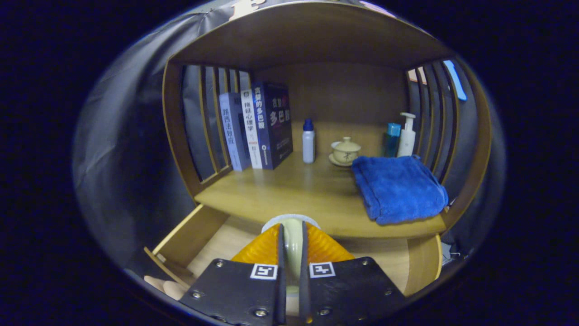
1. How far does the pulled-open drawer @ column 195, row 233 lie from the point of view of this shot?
25.1 cm
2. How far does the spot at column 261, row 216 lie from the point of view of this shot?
23.8 cm
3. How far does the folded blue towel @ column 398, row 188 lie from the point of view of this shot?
19.4 cm
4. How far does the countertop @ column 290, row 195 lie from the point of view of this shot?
29.3 cm
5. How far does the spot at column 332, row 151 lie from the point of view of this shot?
49.2 cm
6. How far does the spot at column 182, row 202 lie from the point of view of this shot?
52.7 cm
